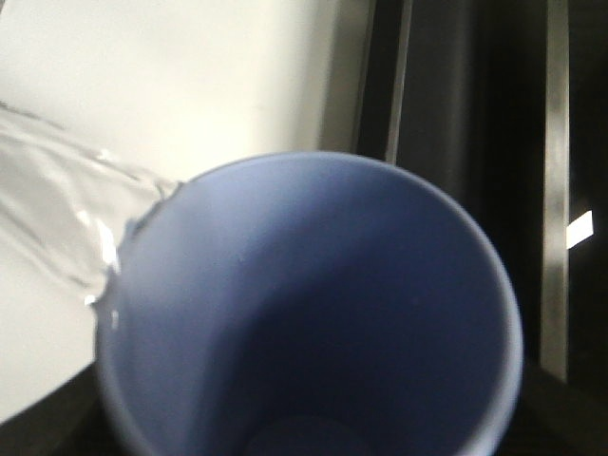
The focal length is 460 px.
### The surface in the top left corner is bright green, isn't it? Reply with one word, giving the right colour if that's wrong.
White

### What's farther from the viewpoint: the surface at column 180, row 17 or the surface at column 343, row 255?
the surface at column 180, row 17

### Need depth of the pale-blue cup @ column 313, row 314 from the camera.
131 mm

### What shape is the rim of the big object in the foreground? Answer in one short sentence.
Its rim is round.

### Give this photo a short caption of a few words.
Close-up of a blue cup

### Depth to the surface at column 446, row 430, please.
91 mm

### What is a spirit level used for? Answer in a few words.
Checking that a surface is level

### what is distance of the surface at column 259, row 362 to the camera
135 mm

